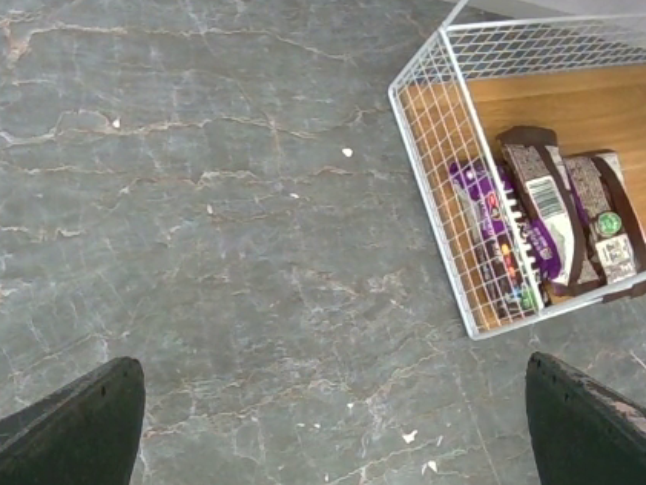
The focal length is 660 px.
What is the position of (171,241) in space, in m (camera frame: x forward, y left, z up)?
(0.418, 0.095, 0.000)

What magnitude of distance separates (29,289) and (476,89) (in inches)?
13.91

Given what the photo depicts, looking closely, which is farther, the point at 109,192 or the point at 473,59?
the point at 473,59

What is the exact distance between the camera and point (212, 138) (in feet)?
1.476

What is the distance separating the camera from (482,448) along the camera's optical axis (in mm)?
446

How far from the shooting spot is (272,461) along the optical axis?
15.63 inches

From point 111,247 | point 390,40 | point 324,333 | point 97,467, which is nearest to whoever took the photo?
point 97,467

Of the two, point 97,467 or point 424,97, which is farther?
point 424,97

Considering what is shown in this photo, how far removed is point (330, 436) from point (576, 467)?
12.36 inches

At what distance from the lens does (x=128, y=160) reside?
425 millimetres

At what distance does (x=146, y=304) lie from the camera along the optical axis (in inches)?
15.80

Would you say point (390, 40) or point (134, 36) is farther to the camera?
point (390, 40)

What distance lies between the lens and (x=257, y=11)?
49.3cm

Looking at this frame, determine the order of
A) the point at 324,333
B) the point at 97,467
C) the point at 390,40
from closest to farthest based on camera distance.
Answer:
1. the point at 97,467
2. the point at 324,333
3. the point at 390,40

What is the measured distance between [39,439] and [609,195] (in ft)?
1.598

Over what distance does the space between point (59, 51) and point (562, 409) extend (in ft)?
1.332

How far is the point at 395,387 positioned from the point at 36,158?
0.876ft

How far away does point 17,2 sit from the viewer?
17.06 inches

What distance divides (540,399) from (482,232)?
0.336m

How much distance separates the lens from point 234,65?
47.3cm

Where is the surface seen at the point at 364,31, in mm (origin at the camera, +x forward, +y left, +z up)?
(521, -32, 161)

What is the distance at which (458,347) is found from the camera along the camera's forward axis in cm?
46.4

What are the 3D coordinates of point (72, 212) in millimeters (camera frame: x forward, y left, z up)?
(404, 150, 17)
